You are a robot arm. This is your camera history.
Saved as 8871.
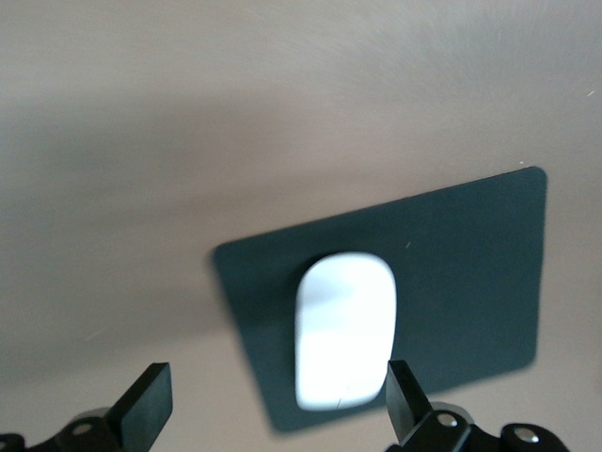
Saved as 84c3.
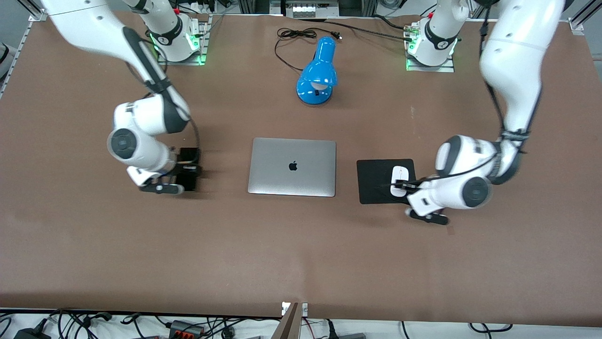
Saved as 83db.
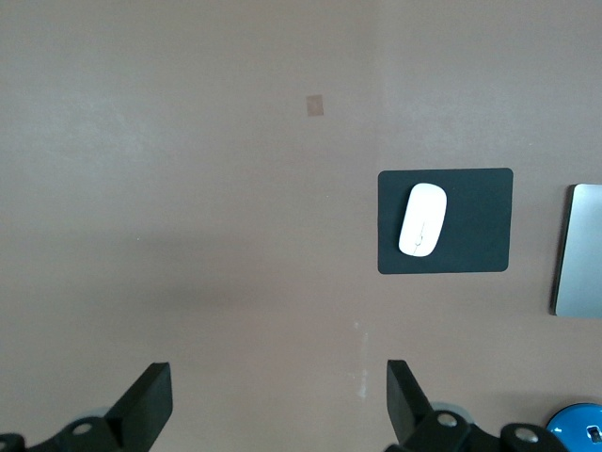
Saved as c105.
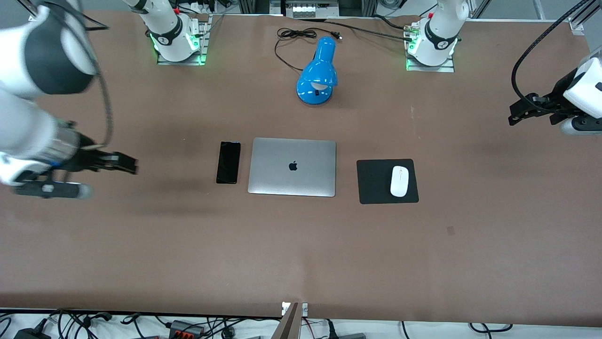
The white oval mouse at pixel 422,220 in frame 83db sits 21.9 inches from the camera.
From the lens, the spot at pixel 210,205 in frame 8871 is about 7.7 inches away.
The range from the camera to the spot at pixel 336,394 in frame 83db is 24.3 inches.
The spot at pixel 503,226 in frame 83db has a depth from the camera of 22.4 inches.
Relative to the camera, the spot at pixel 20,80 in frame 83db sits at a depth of 21.6 inches.
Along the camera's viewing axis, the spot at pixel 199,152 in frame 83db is 22.1 inches out.
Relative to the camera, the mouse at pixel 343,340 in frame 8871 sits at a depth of 8.8 inches.
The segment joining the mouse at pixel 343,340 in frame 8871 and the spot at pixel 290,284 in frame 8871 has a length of 1.9 inches.
